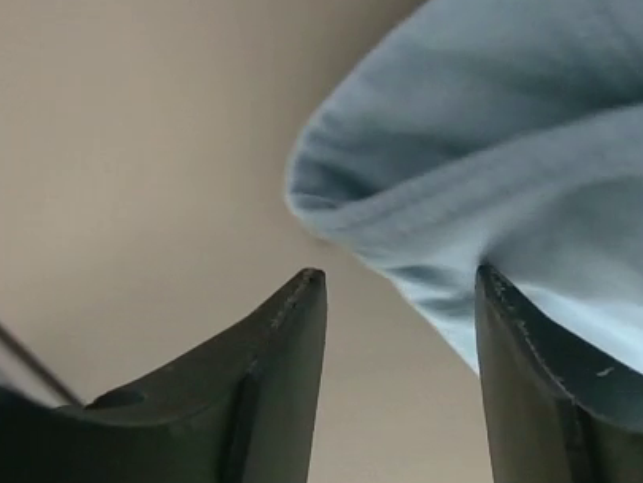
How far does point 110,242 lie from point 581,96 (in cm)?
12.8

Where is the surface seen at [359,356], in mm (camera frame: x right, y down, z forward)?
(12, 34, 184)

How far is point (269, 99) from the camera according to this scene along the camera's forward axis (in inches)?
5.42

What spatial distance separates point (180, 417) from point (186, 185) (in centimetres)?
10.0

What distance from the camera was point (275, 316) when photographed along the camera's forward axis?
0.365ft

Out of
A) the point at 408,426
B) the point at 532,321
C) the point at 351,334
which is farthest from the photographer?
the point at 408,426

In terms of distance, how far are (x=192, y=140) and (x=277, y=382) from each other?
0.072 metres

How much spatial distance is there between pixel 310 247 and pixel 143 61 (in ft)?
0.194

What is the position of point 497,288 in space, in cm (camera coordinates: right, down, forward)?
(3.7, 1.0, 12.7)

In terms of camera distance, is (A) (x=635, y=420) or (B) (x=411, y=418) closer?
(A) (x=635, y=420)

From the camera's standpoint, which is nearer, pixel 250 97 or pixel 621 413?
pixel 621 413

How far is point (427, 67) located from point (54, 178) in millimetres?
102

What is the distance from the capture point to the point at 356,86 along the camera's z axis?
0.128m

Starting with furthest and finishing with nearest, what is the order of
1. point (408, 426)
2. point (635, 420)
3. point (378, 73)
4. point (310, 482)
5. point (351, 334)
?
1. point (310, 482)
2. point (408, 426)
3. point (351, 334)
4. point (378, 73)
5. point (635, 420)

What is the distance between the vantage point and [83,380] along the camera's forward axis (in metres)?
0.223

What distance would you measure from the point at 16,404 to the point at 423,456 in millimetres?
186

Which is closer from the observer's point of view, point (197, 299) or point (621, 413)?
point (621, 413)

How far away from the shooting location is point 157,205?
0.541ft

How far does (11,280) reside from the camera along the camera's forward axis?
0.197m

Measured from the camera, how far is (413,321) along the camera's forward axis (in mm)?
170

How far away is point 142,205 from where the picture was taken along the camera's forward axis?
166mm

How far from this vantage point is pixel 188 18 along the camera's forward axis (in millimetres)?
130

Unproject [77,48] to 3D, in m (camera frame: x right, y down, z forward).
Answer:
(-0.054, -0.043, 0.141)
